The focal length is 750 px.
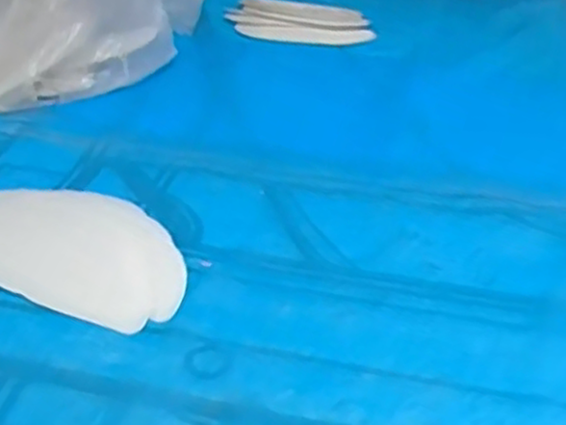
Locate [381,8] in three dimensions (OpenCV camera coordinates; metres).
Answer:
(0.140, -0.289, 1.061)

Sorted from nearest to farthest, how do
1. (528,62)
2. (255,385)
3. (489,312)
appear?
(255,385) → (489,312) → (528,62)

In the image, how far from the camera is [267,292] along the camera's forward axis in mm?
534

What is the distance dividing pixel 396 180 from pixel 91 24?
0.39 metres

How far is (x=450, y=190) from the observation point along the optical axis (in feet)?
2.16

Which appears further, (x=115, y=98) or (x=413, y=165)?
(x=115, y=98)

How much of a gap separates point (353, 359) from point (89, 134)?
1.254 ft

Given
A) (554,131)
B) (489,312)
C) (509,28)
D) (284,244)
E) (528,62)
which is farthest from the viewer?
(509,28)

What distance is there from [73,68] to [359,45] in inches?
14.35

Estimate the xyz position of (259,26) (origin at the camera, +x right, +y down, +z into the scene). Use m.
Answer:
(-0.031, -0.246, 0.992)

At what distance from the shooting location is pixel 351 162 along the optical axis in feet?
2.30

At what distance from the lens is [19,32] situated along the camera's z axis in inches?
30.92

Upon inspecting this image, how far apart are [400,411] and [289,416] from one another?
0.07 metres

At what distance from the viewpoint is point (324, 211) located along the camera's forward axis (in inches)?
24.55

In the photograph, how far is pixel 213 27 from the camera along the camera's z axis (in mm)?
981

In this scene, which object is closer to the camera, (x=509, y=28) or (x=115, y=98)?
(x=115, y=98)

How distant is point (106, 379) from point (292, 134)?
1.192 feet

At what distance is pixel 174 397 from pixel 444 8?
800 millimetres

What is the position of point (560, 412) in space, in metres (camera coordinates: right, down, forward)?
(0.165, 0.119, 0.443)

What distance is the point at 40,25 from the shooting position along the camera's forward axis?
2.605 feet

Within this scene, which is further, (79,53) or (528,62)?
(528,62)

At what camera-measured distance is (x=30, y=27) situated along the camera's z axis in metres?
0.79

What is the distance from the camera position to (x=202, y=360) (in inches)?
18.37
